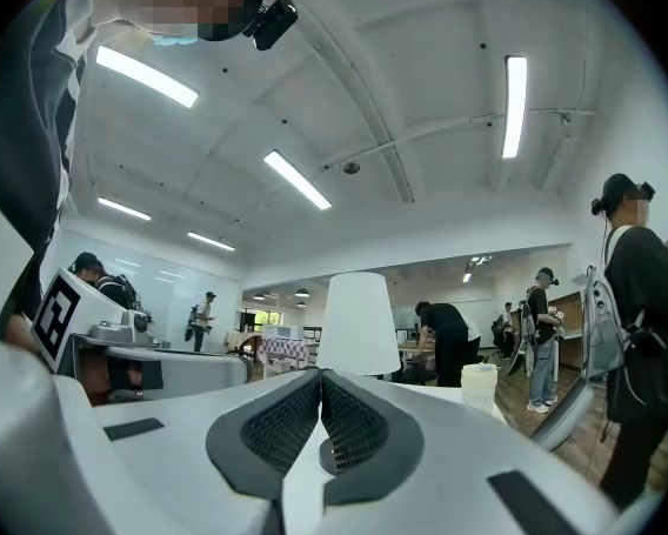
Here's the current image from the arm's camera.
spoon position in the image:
no spoon visible
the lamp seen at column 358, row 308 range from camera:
0.3 metres
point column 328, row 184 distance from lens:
3.0 metres
